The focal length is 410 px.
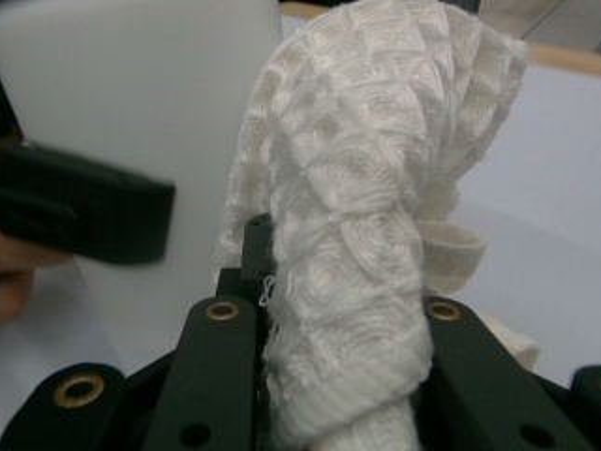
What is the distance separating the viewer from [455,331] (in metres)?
0.075

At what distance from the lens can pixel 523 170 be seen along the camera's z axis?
0.263 metres

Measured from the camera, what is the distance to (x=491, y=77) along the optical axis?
9.1 centimetres

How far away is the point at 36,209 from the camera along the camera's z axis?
0.096m

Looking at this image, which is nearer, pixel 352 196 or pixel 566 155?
pixel 352 196

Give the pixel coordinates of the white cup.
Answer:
[132, 121]

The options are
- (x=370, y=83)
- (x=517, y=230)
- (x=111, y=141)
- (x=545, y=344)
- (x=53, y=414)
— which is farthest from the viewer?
(x=517, y=230)

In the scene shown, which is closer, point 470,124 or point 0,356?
point 470,124

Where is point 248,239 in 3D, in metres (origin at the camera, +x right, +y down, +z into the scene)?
(-0.012, 0.003, 0.095)

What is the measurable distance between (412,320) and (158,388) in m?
0.045

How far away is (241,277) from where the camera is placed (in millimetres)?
90

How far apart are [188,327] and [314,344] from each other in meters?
0.024

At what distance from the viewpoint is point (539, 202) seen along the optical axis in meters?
0.243

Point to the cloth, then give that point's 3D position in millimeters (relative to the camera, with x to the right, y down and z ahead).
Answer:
[357,245], at (9, 3, 65)

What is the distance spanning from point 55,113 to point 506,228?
220 mm

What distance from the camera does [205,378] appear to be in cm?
6.0

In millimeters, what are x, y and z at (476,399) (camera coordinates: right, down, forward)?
(24, 24, 59)

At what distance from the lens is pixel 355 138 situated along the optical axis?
70 millimetres
